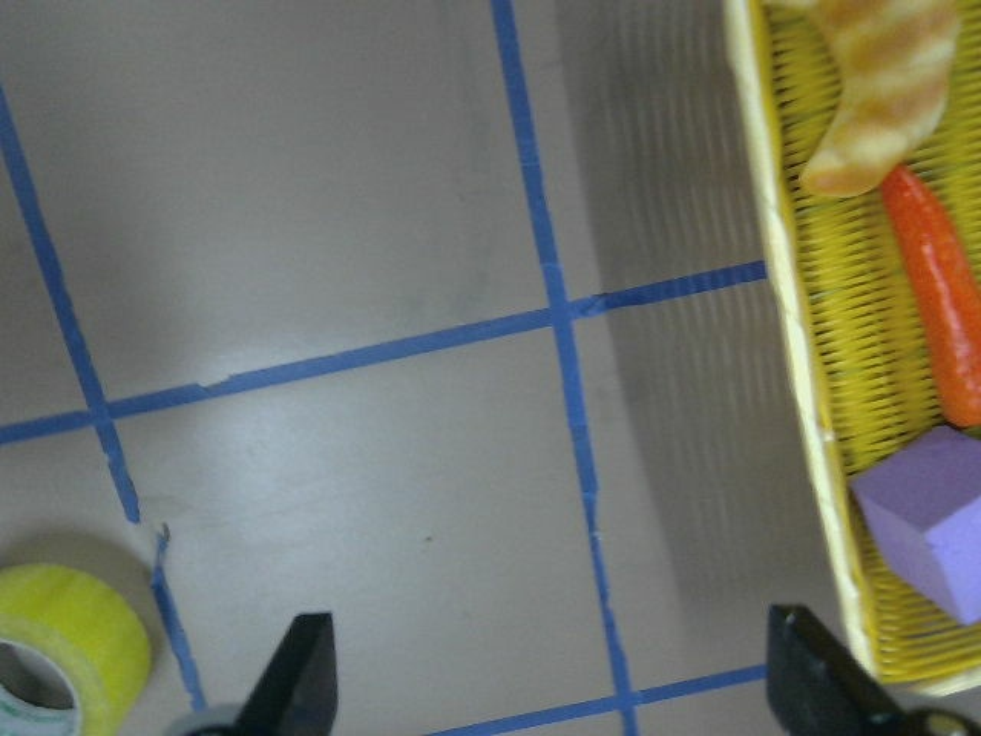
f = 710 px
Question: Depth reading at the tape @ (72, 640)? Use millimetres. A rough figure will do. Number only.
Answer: 348

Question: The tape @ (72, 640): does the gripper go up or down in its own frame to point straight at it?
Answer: down

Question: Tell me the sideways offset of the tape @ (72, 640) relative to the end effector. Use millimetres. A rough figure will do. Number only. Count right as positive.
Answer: -220

